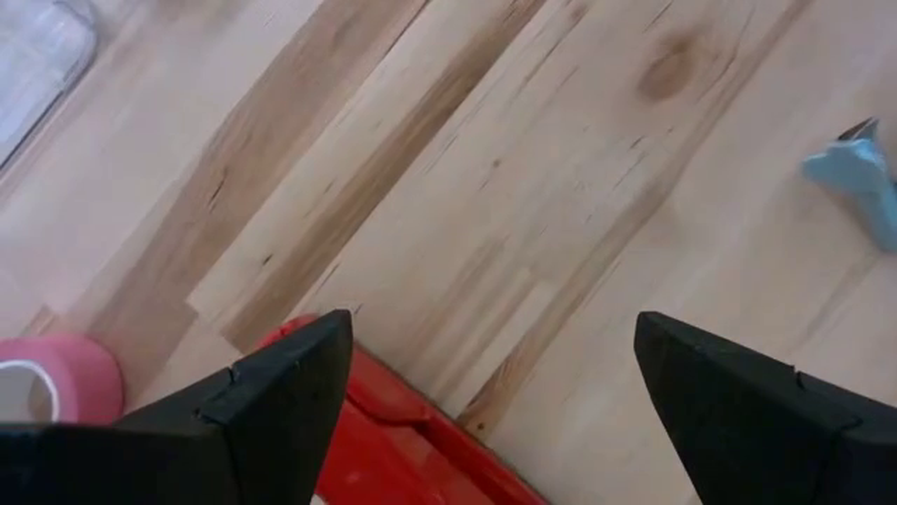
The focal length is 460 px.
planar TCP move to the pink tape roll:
left: 17.5 centimeters, down: 5.7 centimeters
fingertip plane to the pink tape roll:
7.1 centimeters
